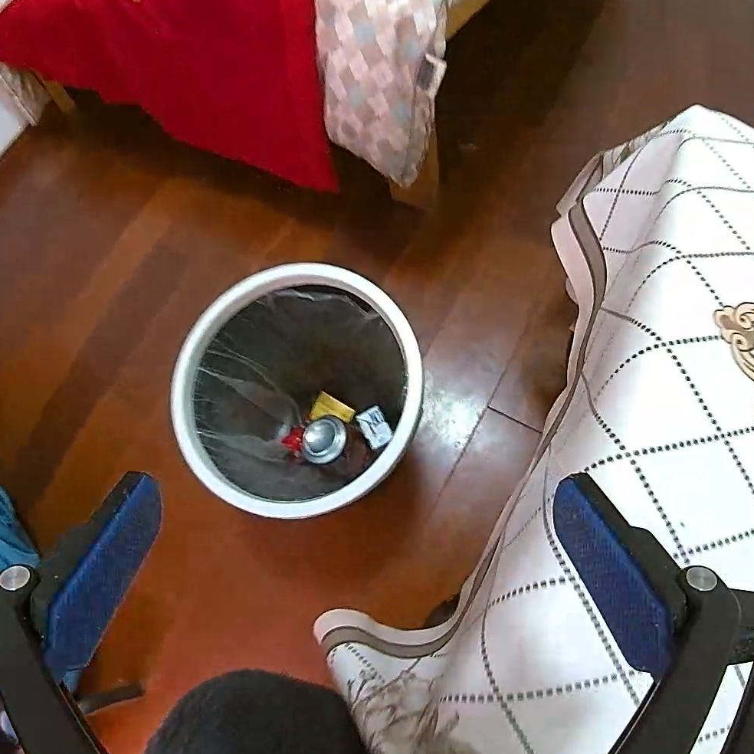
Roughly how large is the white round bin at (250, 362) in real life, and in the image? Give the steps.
Actual span: about 24.2 cm
Opposite edges: (253, 513), (342, 268)
Span in the image = sqrt((342 - 253)^2 + (513 - 268)^2) = 261 px
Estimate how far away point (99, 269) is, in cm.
91.9
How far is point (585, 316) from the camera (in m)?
0.42
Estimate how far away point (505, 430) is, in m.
0.64
